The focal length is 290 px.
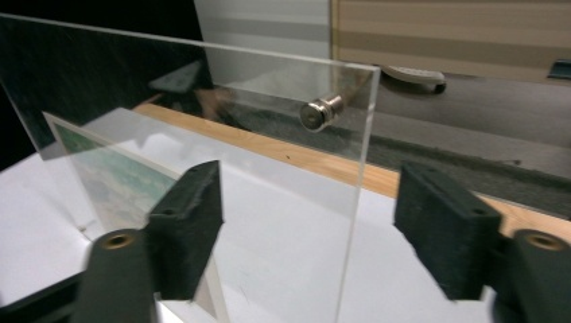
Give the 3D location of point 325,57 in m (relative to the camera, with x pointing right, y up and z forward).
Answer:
(0.191, 0.490, 1.361)

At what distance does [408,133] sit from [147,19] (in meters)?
1.234

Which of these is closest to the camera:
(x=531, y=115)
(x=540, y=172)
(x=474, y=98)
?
(x=540, y=172)

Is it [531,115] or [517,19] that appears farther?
[531,115]

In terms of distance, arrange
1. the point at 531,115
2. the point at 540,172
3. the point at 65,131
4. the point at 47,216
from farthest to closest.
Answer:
the point at 531,115 → the point at 540,172 → the point at 47,216 → the point at 65,131

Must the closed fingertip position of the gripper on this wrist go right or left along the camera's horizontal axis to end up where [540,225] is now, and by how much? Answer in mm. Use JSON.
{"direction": "right", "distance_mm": 263}

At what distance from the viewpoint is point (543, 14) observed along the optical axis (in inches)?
35.20

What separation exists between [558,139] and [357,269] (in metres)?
1.498

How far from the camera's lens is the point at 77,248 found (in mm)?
336

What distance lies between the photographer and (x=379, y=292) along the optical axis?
0.856 feet

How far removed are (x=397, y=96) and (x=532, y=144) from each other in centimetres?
66.4

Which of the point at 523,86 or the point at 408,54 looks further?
the point at 523,86

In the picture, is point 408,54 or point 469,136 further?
point 469,136

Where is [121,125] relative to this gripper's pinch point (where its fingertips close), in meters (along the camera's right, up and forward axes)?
(-0.106, 0.030, 0.062)

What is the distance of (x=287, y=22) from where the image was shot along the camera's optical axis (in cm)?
132.7

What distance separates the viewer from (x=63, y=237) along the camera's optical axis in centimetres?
35.1

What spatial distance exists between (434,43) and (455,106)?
53.9cm

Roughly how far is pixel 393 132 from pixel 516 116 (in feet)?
1.975

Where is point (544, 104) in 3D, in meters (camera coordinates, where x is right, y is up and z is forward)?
(1.301, 0.290, 1.449)

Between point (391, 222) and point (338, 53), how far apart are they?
1185 mm

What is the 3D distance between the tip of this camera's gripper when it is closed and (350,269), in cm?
20.0

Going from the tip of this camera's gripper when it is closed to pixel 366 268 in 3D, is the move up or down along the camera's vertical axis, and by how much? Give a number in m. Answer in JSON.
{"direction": "down", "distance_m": 0.094}

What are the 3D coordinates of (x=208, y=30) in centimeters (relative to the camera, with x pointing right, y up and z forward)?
(-39.8, 69.0, 152.1)

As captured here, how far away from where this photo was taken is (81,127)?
201 mm

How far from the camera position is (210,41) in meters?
1.557

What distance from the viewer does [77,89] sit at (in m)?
0.183

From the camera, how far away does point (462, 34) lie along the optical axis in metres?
1.053
